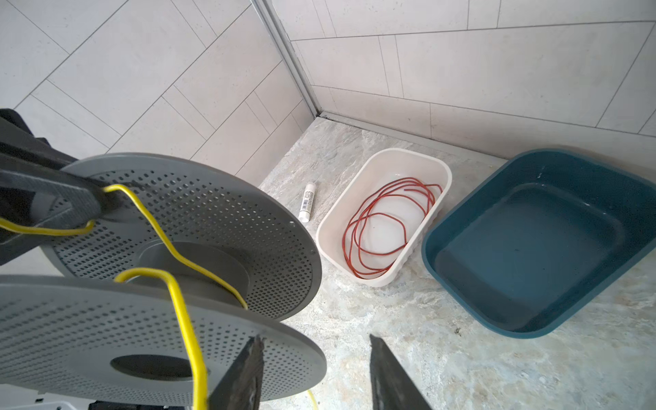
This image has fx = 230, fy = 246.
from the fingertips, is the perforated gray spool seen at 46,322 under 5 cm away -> no
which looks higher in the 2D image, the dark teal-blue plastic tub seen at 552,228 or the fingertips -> the dark teal-blue plastic tub seen at 552,228
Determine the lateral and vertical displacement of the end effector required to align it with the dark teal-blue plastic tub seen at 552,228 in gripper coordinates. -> 34.6 cm to the right; 7.1 cm down
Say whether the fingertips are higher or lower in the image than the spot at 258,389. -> higher
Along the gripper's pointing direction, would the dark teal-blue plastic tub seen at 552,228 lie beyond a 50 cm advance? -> no
